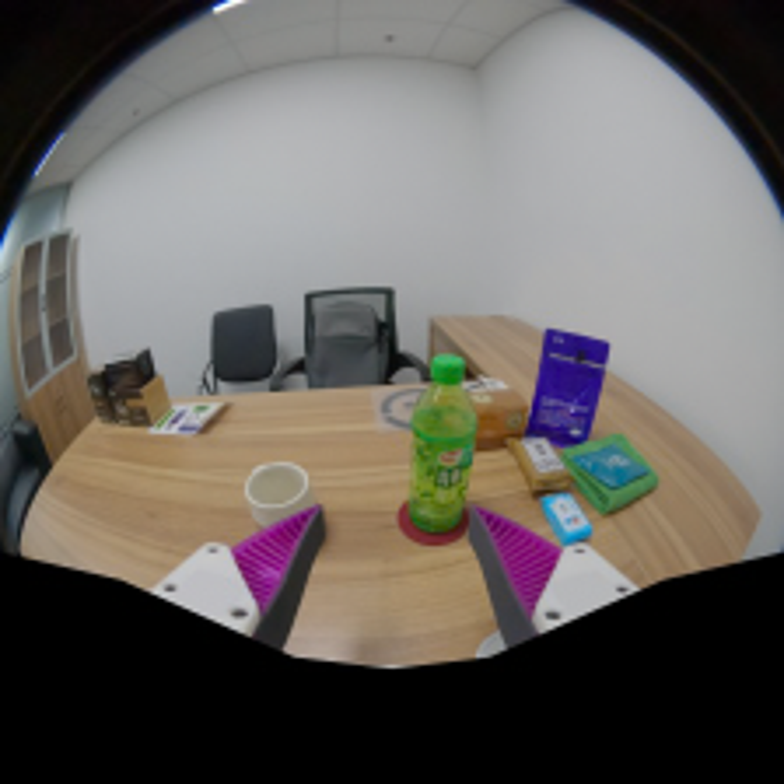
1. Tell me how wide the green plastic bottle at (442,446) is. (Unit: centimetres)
Around 5.8 cm across.
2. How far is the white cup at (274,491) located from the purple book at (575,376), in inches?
18.9 in or so.
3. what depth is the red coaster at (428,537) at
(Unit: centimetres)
It's roughly 32.5 cm from the lens.
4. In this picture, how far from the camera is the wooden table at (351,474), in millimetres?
437 mm or so.
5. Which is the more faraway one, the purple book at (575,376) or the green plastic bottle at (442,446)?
The purple book is deeper.
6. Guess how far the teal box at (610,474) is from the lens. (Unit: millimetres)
Estimated at 345 mm.
